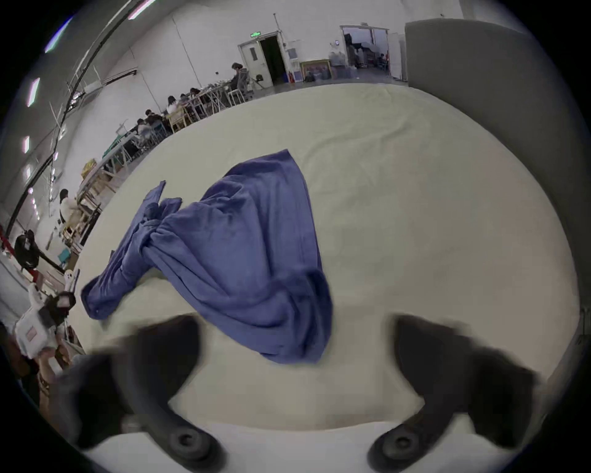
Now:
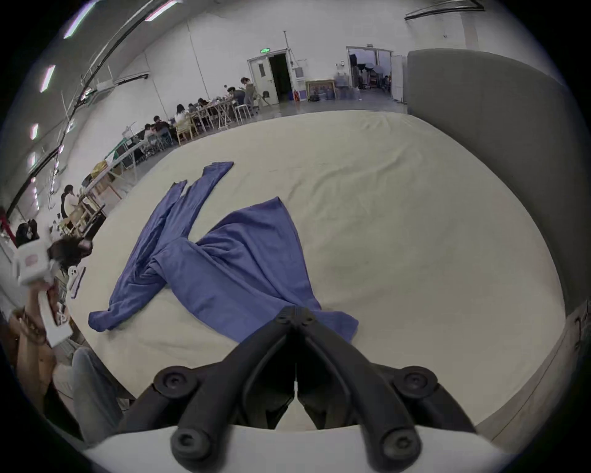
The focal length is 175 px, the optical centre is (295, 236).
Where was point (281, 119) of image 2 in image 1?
[275, 95]
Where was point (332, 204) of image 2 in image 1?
[328, 174]
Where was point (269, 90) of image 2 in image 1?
[262, 74]
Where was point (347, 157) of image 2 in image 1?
[344, 124]
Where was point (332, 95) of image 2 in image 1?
[328, 75]
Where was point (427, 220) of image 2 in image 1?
[445, 191]
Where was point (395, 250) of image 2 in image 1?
[411, 227]
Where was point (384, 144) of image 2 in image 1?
[386, 111]
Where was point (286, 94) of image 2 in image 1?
[280, 76]
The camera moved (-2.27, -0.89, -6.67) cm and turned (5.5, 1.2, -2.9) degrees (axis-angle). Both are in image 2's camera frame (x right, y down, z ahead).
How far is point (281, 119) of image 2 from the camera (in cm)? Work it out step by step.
In image 1: (275, 95)
Lens distortion: too large to triangulate
Depth ≈ 101.5 cm
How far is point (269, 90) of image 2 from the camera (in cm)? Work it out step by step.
In image 1: (262, 74)
Lens distortion: too large to triangulate
Depth ≈ 502.6 cm
